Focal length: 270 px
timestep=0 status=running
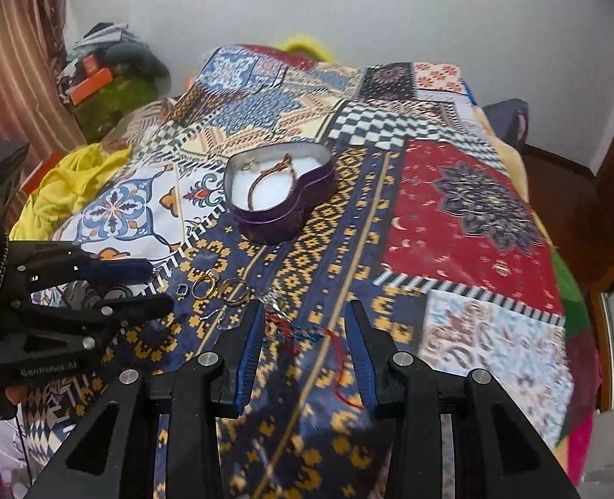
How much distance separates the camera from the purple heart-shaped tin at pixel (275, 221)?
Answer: about 18.9 cm
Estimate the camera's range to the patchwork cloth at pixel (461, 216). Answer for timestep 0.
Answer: about 18.6 cm
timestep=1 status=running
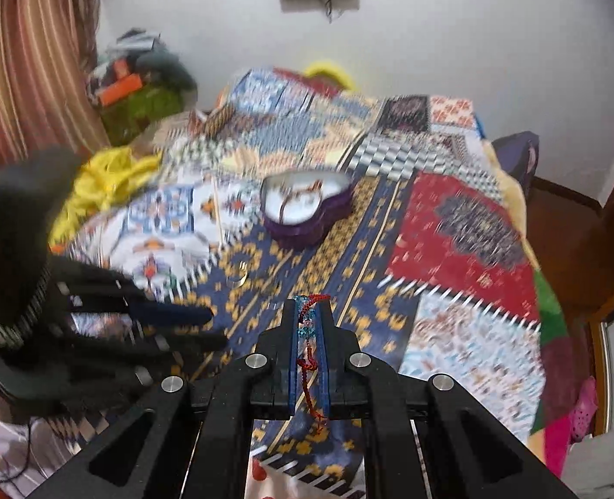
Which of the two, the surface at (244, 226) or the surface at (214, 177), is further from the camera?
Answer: the surface at (214, 177)
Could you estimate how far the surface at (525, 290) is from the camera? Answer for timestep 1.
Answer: about 18.4 cm
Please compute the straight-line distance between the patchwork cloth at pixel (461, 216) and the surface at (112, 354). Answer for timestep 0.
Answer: about 27.8 cm
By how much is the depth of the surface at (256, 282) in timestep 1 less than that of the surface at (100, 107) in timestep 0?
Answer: 81.2 cm
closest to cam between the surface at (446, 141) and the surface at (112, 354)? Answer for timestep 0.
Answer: the surface at (112, 354)
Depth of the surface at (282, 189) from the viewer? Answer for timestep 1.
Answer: about 28.8 cm
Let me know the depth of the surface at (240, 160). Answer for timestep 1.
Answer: about 36.4 cm
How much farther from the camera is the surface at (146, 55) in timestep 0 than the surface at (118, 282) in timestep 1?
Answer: 92.8 cm
